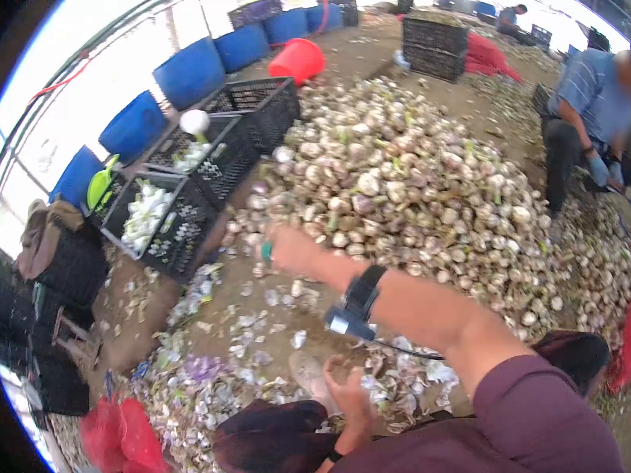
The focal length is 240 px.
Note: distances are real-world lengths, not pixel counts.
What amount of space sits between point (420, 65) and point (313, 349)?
5.902 ft

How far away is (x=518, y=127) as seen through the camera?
101.7cm

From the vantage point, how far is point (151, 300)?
0.75m

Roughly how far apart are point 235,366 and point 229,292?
10.89 inches

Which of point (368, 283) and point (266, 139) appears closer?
point (368, 283)

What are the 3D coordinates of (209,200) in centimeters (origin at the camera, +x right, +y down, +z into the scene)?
(-37.8, -12.8, 79.7)

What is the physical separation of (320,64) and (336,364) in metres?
1.41

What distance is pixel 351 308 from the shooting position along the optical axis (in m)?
0.28

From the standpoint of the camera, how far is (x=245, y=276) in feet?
2.89

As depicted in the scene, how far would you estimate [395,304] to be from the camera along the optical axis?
0.813 feet

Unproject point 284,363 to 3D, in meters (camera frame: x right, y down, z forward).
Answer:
(-0.103, 0.385, 0.671)

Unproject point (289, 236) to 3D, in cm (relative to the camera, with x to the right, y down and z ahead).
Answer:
(-3.6, 0.0, 33.4)

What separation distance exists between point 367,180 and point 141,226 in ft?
2.66

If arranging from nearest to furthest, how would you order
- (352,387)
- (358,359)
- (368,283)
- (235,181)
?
(368,283) → (352,387) → (358,359) → (235,181)

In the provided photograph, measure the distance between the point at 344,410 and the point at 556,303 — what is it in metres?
0.91

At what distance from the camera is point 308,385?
60.1 centimetres

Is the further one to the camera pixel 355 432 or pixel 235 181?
pixel 235 181

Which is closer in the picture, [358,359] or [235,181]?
[358,359]

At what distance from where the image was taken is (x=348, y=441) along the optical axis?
0.27m

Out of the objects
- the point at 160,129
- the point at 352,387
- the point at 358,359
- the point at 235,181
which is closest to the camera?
the point at 352,387

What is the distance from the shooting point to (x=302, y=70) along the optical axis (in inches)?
41.71

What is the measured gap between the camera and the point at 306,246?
314 millimetres

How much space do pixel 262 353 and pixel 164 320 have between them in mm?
446
